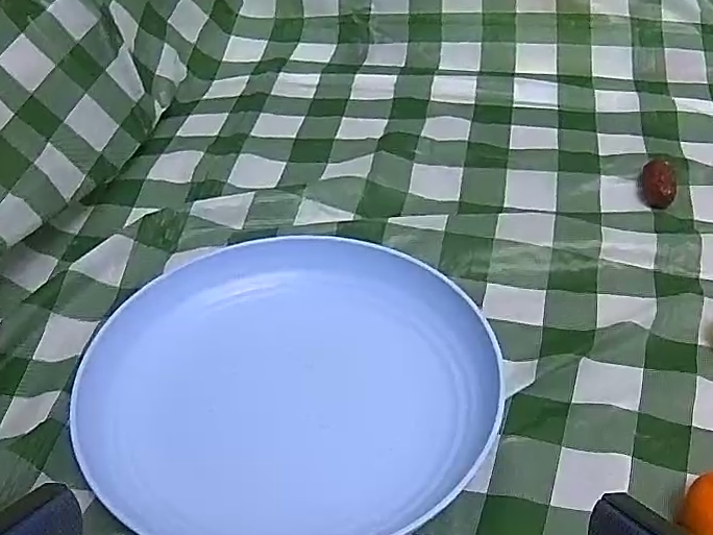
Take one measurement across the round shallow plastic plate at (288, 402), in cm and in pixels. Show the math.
True size ≈ 19.8 cm
Opposite edges: (73, 446), (502, 360)
Size in the image = √((502 − 73)² + (446 − 360)²) = 438 px
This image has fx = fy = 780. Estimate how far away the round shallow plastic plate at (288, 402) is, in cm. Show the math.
Distance from the camera = focal length × true size / size in the image = 780 × 19.8 / 438 = 35.3 cm
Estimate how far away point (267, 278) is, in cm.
42.2
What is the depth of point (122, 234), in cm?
45.3
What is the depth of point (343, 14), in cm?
64.1
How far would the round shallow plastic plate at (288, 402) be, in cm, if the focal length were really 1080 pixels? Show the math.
Distance from the camera = focal length × true size / size in the image = 1080 × 19.8 / 438 = 48.8 cm
